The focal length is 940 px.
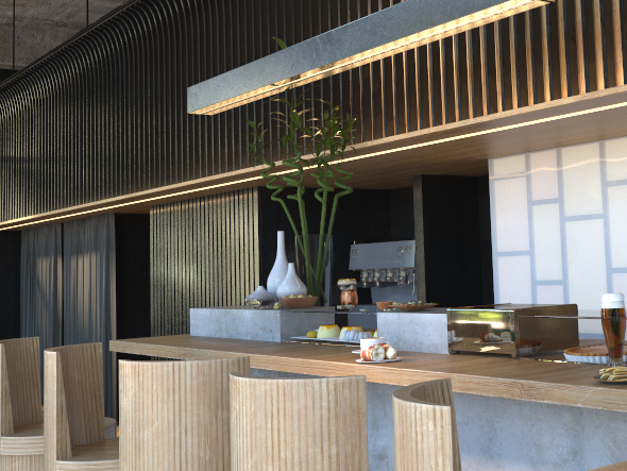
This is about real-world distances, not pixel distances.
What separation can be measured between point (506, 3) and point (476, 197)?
3.65 metres

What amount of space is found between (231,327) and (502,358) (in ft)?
6.88

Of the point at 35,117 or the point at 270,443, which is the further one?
the point at 35,117

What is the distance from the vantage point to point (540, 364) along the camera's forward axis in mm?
3041

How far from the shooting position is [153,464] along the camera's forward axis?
3.11 m

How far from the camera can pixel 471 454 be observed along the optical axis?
3.45 metres

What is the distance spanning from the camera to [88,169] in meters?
8.78

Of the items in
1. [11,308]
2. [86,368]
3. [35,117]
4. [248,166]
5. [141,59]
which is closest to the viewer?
[86,368]

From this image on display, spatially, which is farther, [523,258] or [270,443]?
[523,258]

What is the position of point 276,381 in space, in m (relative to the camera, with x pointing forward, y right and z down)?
(2.43, -0.09, 0.36)

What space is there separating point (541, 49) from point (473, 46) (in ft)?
1.36

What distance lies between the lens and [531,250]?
5426mm

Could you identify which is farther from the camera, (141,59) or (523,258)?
(141,59)

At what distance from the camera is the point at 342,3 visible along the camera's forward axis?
5280 mm

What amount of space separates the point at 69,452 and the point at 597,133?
9.33 feet

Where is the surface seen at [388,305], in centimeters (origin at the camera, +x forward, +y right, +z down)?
(396, 31, 29)

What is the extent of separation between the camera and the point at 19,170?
10.6m

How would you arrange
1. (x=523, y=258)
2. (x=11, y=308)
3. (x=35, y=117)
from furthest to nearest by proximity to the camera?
(x=11, y=308) > (x=35, y=117) > (x=523, y=258)

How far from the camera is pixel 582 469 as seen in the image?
2988mm

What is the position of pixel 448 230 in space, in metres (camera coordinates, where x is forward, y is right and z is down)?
(6.70, 0.97, -0.04)

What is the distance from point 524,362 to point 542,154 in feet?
8.06

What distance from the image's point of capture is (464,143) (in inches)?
195

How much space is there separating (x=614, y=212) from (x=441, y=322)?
176 centimetres
